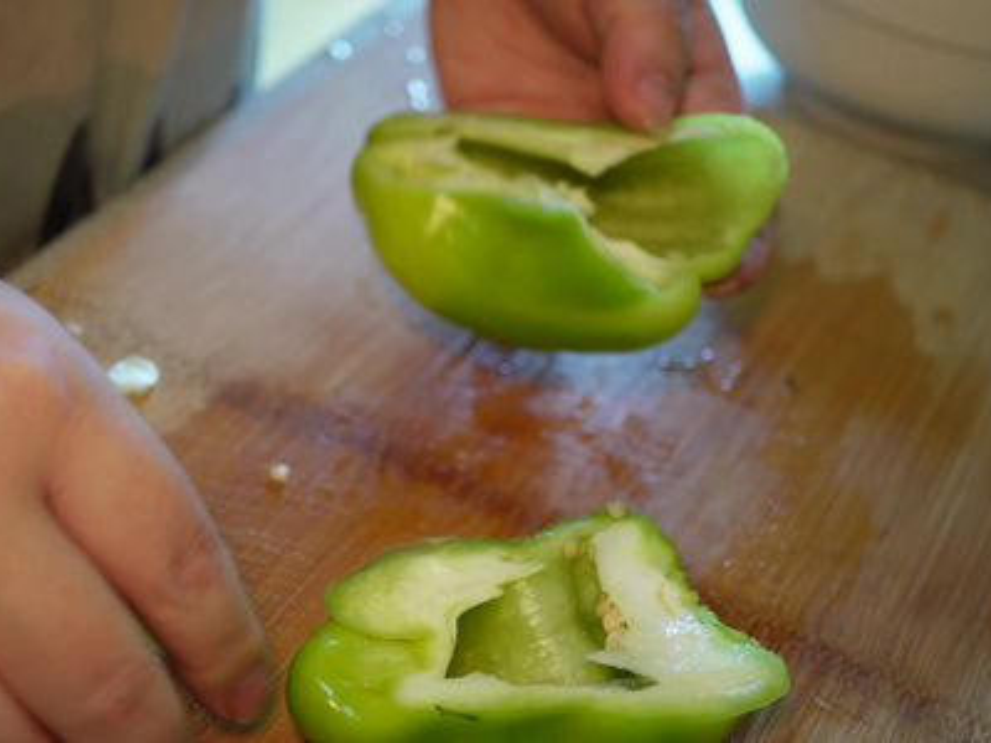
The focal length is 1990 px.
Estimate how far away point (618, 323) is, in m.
0.460
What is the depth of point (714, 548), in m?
0.449
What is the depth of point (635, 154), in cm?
48.6
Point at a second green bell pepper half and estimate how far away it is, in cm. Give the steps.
Position in the image: (566, 219)
Edges: (367, 219), (769, 214)
Span in pixels = sqrt((769 - 367)^2 + (219 - 214)^2) = 402 px
Physical span ≈ 9.5 cm
Depth = focal length * physical span / span in pixels = 1990 * 9.5 / 402 = 47.0 cm
